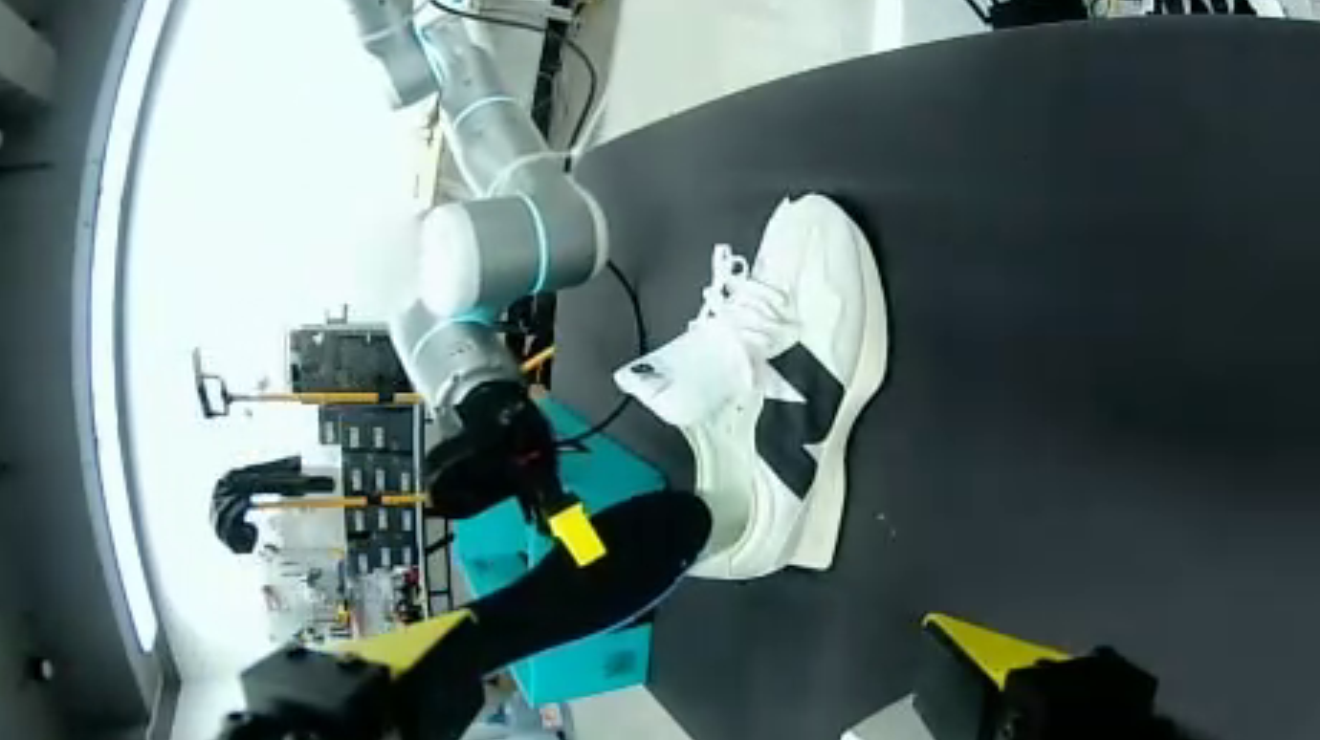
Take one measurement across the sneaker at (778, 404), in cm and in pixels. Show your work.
Physical size ≈ 24.1 cm
Edge pixels: (716, 248), (836, 546)
Size in pixels = √((836 - 716)² + (546 - 248)²) = 321 px
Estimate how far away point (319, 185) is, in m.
2.594
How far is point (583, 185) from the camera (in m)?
0.867
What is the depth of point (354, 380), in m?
2.621
